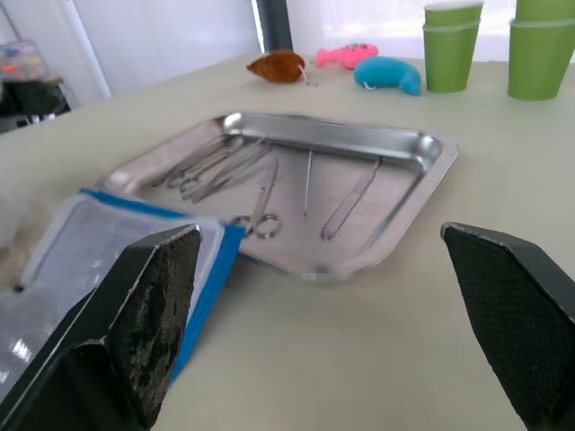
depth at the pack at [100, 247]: 0.245 metres
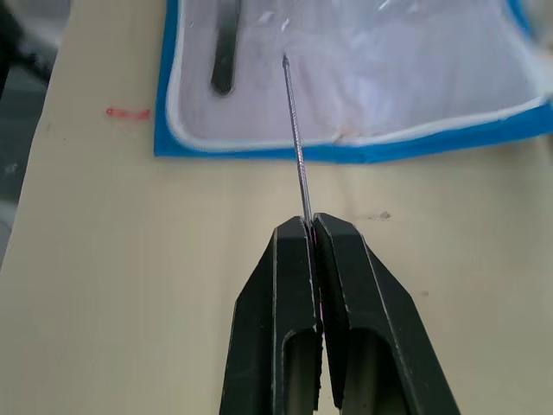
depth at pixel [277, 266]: 0.068 metres
